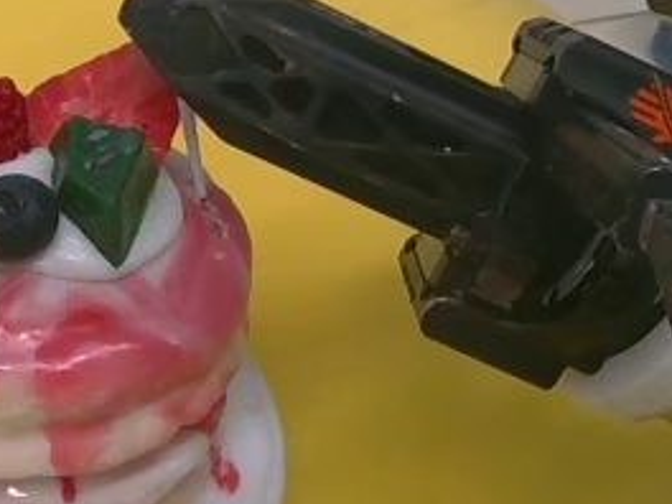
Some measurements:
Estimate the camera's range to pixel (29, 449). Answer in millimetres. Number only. 168
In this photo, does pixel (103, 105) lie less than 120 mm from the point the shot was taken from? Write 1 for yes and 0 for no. 0
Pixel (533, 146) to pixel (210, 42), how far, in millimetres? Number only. 60
